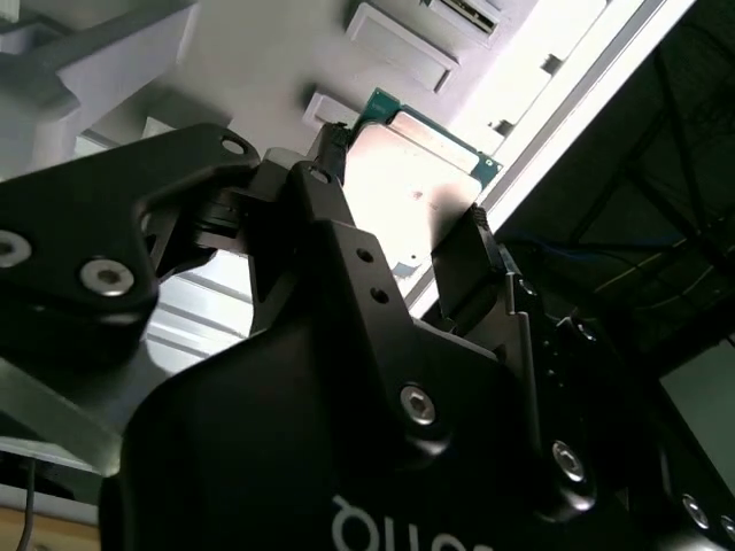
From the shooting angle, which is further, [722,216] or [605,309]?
[605,309]

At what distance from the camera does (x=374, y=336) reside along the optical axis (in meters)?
0.073

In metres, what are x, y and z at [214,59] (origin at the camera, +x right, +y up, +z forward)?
(-0.078, 0.111, 0.233)

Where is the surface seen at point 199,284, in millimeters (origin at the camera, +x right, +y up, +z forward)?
(-123, -7, 338)

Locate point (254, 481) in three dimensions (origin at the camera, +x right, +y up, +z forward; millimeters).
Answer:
(-14, -26, 56)

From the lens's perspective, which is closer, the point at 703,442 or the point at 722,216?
the point at 703,442

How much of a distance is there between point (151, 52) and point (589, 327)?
0.197 m

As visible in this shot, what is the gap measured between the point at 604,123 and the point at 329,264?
1199 millimetres

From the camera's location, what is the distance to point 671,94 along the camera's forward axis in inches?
39.59

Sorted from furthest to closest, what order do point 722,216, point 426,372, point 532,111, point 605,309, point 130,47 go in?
point 605,309 > point 722,216 > point 532,111 > point 130,47 > point 426,372

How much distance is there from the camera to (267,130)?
257 mm

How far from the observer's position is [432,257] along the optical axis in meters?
0.164

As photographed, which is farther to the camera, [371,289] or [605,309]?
[605,309]

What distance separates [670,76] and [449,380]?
1.242 metres

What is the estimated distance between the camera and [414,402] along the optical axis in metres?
0.069

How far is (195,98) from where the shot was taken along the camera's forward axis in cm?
24.5

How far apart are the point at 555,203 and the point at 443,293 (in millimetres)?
1178

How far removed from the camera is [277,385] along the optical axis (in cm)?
6.9

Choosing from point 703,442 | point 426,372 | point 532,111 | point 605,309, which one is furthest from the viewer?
point 605,309

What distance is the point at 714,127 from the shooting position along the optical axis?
1.089 metres

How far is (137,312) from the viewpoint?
0.203ft

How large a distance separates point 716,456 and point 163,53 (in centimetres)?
132.9

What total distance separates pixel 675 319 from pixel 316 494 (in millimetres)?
1748
